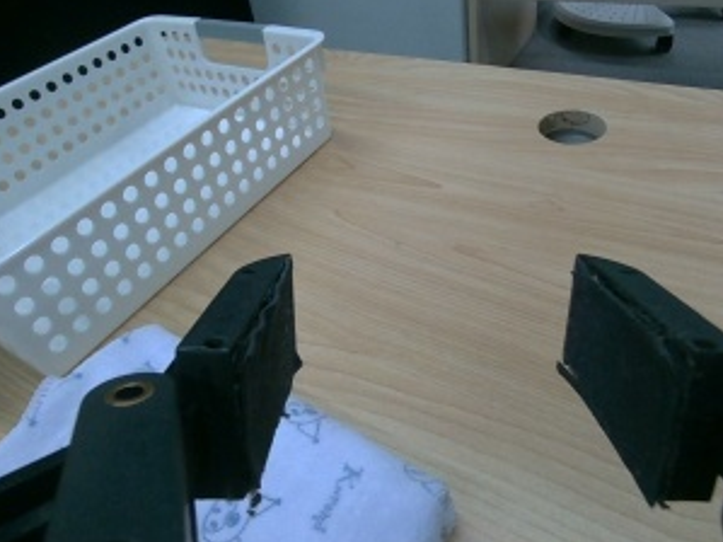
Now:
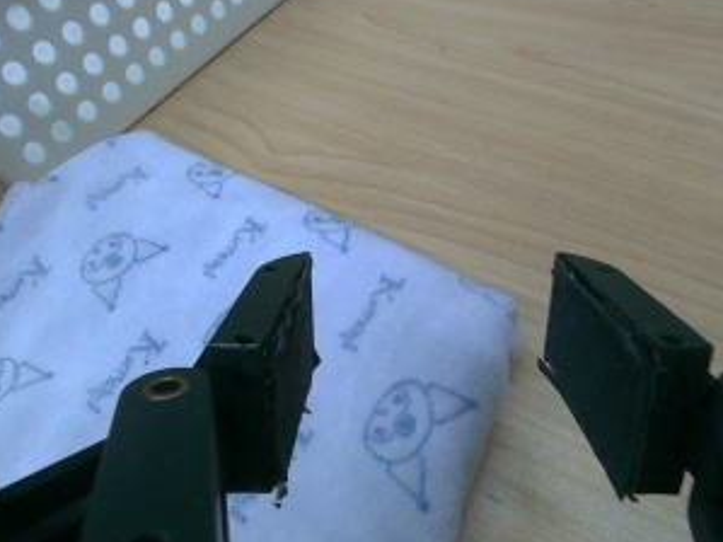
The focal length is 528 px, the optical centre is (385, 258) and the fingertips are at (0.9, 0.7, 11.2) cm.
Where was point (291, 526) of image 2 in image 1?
out of view
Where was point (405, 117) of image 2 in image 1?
[366, 307]
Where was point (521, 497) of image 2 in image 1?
out of view
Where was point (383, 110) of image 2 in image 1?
[348, 300]
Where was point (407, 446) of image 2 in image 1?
out of view
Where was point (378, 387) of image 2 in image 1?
out of view
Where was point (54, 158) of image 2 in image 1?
[75, 348]
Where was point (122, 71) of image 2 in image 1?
[134, 269]
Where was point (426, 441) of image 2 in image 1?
out of view
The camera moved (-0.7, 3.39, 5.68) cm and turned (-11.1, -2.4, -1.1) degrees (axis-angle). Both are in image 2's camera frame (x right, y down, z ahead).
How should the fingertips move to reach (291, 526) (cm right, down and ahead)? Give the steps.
Match in image 1: out of view, so can't triangulate
Estimated depth ≈ 12.2 cm
Right of the camera = (x − centre x) × depth / focal length = (291 − 385) × 12.2 / 528 = -2.2 cm
Down from the camera = (y − centre y) × depth / focal length = (526 − 258) × 12.2 / 528 = 6.2 cm
Offset = (right, down, depth) − fingertips = (-2.2, 6.2, 12.2) − (0.9, 0.7, 11.2) = (-3.1, 5.5, 1.0) cm
Between the fingers? no
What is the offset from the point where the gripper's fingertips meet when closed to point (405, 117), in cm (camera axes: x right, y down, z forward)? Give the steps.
Match in image 1: (366, 307)
Lens distortion: small
Corrected for the turn = (366, 307) rotated by (11.1, 2.4, 1.1) degrees = (388, 204)
Shift in y = 204 − 117 = 87 px
Pixels from centre = 204 − 258 = -54 px
Depth = (focal length × move down − pixels from centre × move ahead) / shift = (528 × 3.39 − (-54) × 5.68) / 87 = (1789.92 − (-306.72)) / 87 = 2096.64 / 87 = 24.1 cm
Right of the camera = (x − centre x) × depth / focal length = (405 − 385) × 24.1 / 528 = 0.9 cm
Down from the camera = (y − centre y) × depth / focal length = (117 − 258) × 24.1 / 528 = -6.4 cm
Offset = (right, down, depth) − fingertips = (0.9, -6.4, 24.1) − (0.9, 0.7, 11.2) = (0.0, -7.1, 12.9) cm
Between the fingers? no
